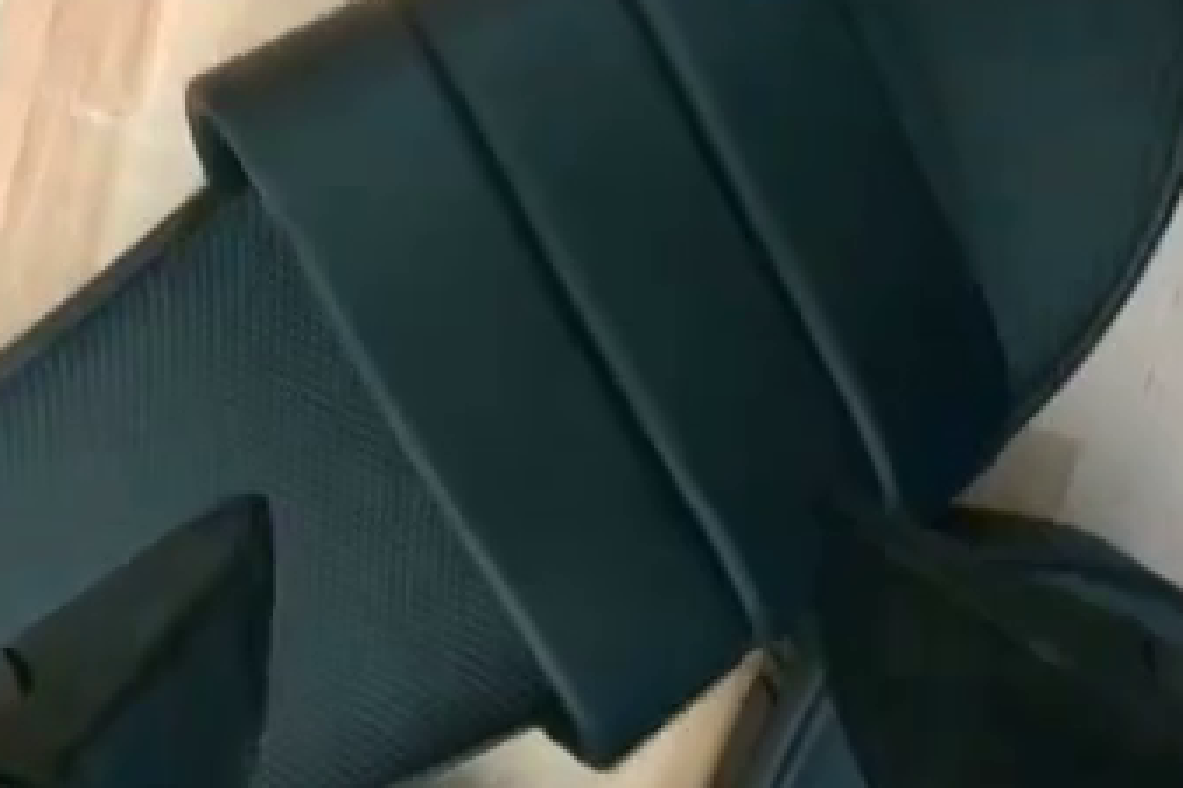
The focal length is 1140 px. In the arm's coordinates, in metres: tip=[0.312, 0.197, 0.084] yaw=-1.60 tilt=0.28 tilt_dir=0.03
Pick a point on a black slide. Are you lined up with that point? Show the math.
Black slide: at (537, 425)
Spot straight below the gripper: (553, 484)
Error right in the image ≈ -0.002 m
Error up in the image ≈ 0.007 m
Image right, in the arm's axes = (cos(yaw), sin(yaw)) = (cos(-1.60), sin(-1.60)) = (-0.029, -1.000)
Image up, in the arm's axes = (-sin(yaw), cos(yaw)) = (1.000, -0.029)
Move = error right * image right + error up * image up = -0.002 * (-0.029, -1.000) + 0.007 * (1.000, -0.029) = (0.007, 0.002) m
Target = tip + move = (0.312, 0.197) + (0.007, 0.002) = (0.319, 0.199) m
Distance to move = sqrt(0.007^2 + 0.002^2) = 0.007 m
Lined up (within 0.02 m)? 0.007 < 0.02, so yes
